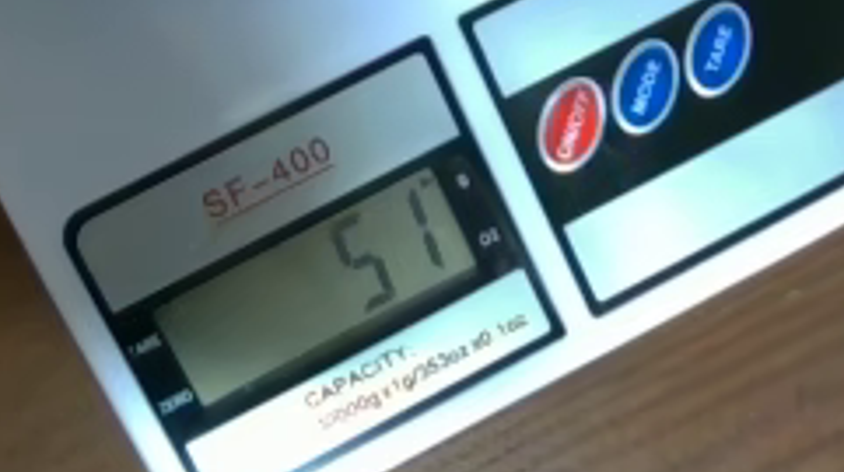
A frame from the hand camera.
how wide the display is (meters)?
0.019 metres
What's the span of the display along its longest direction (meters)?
0.051 metres or so.
